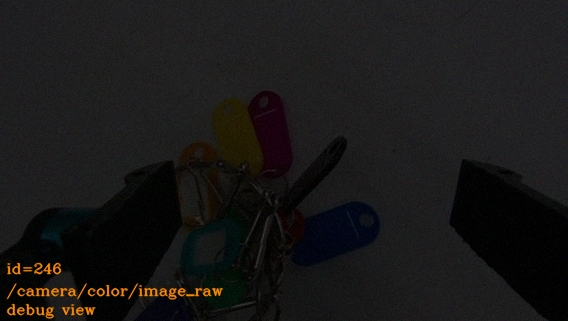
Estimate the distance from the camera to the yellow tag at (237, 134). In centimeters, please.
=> Roughly 15.7 cm
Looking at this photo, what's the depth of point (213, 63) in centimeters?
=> Roughly 17.3 cm
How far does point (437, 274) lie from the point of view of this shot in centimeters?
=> Roughly 13.6 cm
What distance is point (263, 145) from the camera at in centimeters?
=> Roughly 15.4 cm
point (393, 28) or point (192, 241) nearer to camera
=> Point (192, 241)
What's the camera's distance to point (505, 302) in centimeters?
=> Roughly 13.0 cm
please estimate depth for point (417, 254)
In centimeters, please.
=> Roughly 13.9 cm
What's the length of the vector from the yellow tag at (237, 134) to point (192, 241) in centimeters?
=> Roughly 5.9 cm
